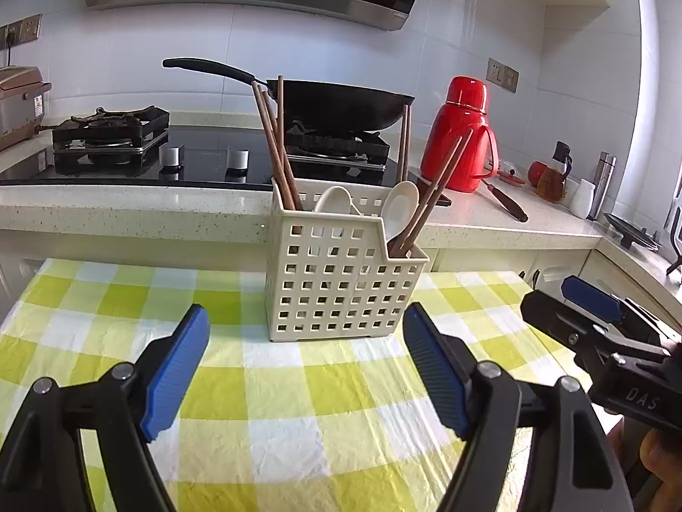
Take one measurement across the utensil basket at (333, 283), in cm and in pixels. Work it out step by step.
True size ~ 16.1 cm
Edge pixels: (342, 337), (353, 184)
Apparent size = sqrt((353 - 342)**2 + (337 - 184)**2) = 153 px
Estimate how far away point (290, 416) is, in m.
0.225
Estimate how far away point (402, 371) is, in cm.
28.4
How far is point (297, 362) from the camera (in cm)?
28.1
